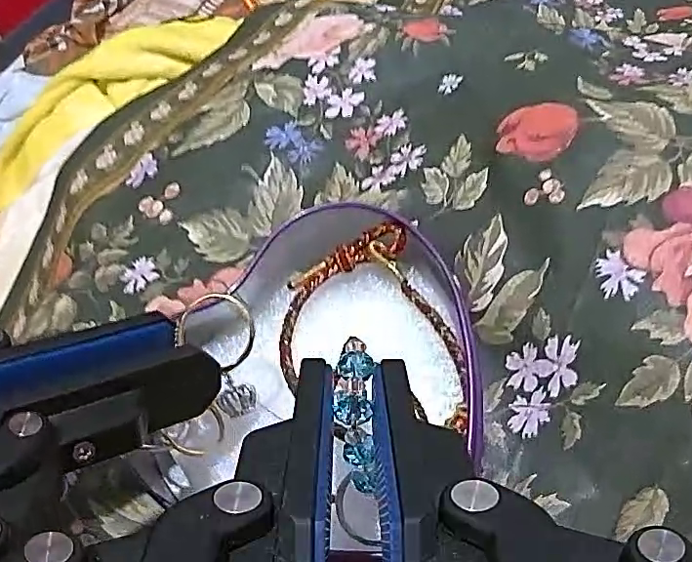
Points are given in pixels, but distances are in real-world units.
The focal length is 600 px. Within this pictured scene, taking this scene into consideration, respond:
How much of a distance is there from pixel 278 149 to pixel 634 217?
0.14m

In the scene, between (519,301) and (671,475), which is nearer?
(671,475)

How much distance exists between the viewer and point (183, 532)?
0.257 ft

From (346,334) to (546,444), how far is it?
0.06 metres

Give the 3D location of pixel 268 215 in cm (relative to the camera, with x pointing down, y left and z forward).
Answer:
(-2.4, 2.8, 22.1)

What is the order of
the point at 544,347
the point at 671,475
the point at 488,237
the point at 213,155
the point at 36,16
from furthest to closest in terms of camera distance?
1. the point at 36,16
2. the point at 213,155
3. the point at 488,237
4. the point at 544,347
5. the point at 671,475

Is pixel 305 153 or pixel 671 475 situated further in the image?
pixel 305 153

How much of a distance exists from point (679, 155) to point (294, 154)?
14.2 centimetres

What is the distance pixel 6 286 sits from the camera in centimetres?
28.6

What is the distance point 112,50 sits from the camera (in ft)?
1.32

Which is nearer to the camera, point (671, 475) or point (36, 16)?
point (671, 475)

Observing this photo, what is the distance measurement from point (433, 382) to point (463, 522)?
2.95 inches

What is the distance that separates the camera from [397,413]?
0.343ft

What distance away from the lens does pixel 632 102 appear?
18.6cm

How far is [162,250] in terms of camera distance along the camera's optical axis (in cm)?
21.9

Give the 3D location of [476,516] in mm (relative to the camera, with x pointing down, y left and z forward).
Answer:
(33, -18, 78)

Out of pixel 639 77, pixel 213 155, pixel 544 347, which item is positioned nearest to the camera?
pixel 544 347

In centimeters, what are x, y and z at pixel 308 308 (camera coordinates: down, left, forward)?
(0.8, 1.1, 17.2)

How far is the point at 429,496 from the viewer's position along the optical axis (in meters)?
0.09

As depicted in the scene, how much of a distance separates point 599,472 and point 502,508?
8.0 cm

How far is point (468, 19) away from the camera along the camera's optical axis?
249 millimetres

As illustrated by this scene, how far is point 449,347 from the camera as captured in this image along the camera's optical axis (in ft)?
0.52

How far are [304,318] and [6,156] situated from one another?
37.5cm
